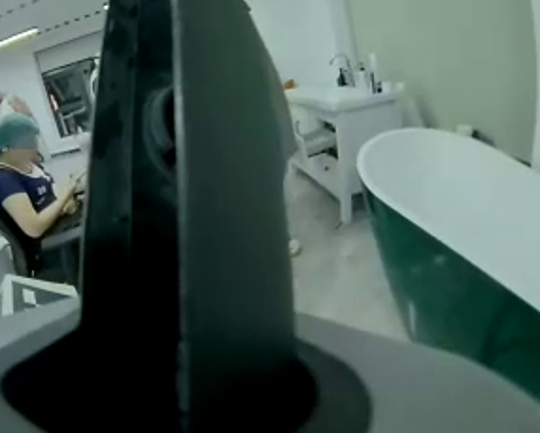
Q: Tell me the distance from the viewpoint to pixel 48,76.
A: Approx. 360.6 cm
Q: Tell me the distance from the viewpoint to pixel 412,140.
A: Approx. 129.0 cm
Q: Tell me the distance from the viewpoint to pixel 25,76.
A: Approx. 338.7 cm
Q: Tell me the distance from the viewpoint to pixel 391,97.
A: Approx. 164.3 cm
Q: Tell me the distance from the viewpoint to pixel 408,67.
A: Approx. 172.8 cm
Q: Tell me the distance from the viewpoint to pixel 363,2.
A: Approx. 181.5 cm
